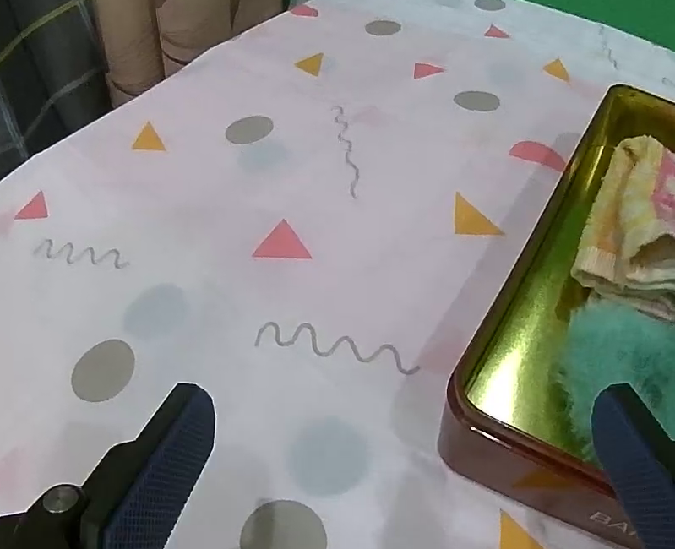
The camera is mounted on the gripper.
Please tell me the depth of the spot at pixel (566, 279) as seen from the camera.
9.1 in.
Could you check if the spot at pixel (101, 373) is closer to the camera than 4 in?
No.
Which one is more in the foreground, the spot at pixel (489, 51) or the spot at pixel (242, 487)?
The spot at pixel (242, 487).
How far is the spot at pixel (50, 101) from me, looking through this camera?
24.6 in.
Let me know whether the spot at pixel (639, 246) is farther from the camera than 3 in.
Yes.
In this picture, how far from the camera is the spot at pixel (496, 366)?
8.1 in.
